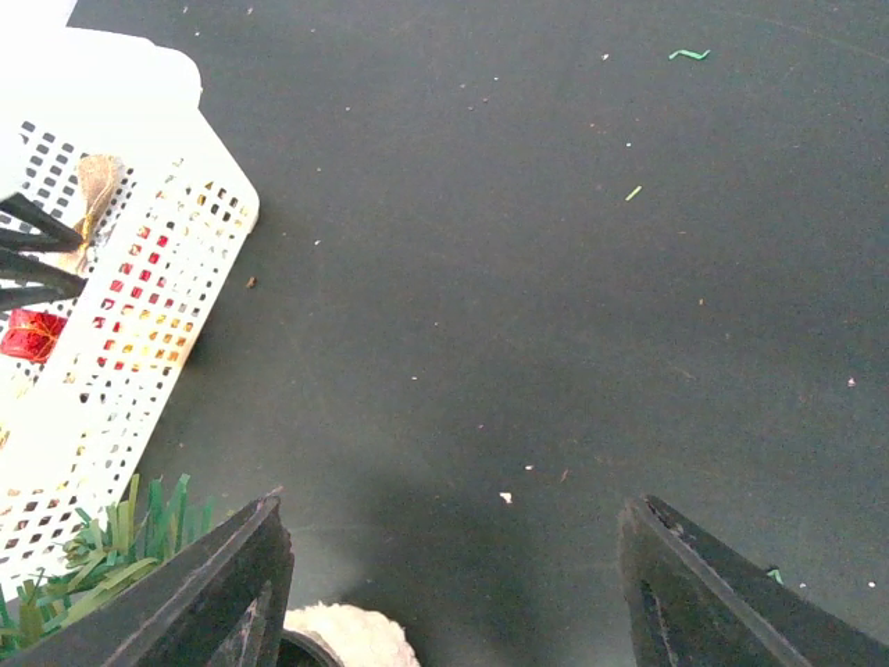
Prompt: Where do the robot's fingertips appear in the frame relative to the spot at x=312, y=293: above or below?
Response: below

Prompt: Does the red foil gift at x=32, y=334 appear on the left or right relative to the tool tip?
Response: left

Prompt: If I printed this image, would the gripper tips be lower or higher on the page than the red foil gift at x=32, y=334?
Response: lower

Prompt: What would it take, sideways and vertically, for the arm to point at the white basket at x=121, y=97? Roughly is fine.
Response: left: 207 mm and up: 58 mm

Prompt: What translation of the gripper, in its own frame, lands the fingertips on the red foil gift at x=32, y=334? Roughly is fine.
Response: left: 297 mm, down: 94 mm and forward: 267 mm

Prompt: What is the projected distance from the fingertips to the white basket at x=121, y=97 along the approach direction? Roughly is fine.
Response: about 293 mm

